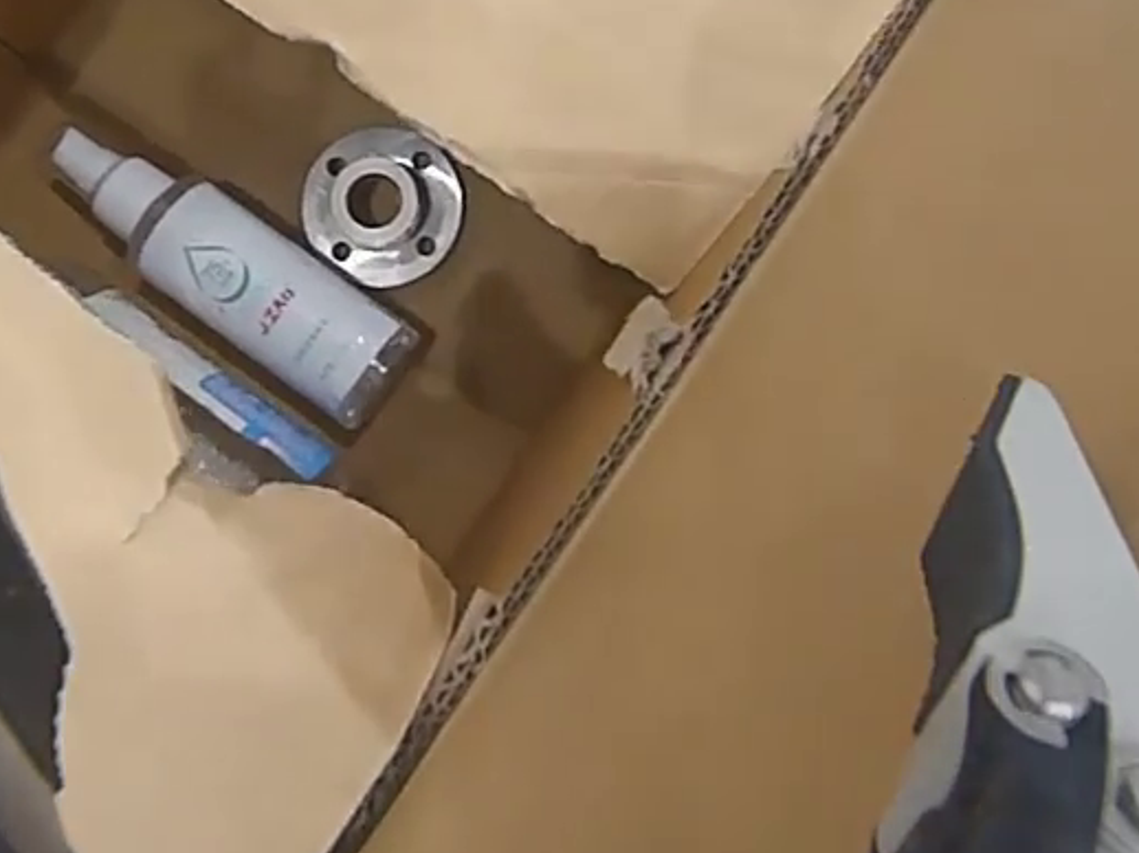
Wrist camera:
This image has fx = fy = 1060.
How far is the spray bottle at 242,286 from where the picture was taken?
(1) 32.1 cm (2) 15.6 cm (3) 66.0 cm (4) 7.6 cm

1

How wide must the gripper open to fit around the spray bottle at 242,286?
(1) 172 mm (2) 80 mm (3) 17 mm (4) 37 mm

4

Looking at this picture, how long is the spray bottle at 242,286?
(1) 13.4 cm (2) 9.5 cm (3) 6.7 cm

1

